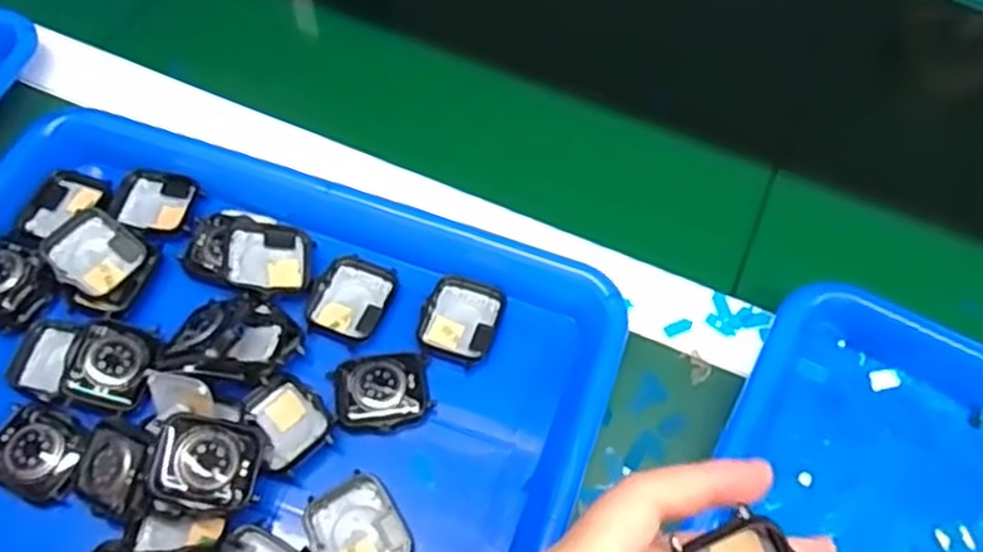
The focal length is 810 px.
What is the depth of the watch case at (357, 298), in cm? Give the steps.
Opposite edges: (367, 261), (334, 334)
True size ≈ 4.1 cm
Size in pixels = √((367 - 334)² + (334 - 261)²) = 80 px
Distance from the camera = focal length · true size / size in pixels = 810 · 4.1 / 80 = 41.5 cm
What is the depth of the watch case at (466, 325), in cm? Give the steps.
Opposite edges: (472, 280), (447, 357)
True size ≈ 4.1 cm
Size in pixels = √((472 - 447)² + (357 - 280)²) = 81 px
Distance from the camera = focal length · true size / size in pixels = 810 · 4.1 / 81 = 41.0 cm
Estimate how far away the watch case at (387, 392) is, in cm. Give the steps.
Opposite edges: (334, 392), (429, 392)
True size ≈ 4.5 cm
Size in pixels = 429 - 334 = 95 px
Distance from the camera = focal length · true size / size in pixels = 810 · 4.5 / 95 = 38.4 cm
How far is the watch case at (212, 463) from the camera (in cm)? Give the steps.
Opposite edges: (150, 462), (262, 462)
True size ≈ 4.8 cm
Size in pixels = 262 - 150 = 112 px
Distance from the camera = focal length · true size / size in pixels = 810 · 4.8 / 112 = 34.7 cm
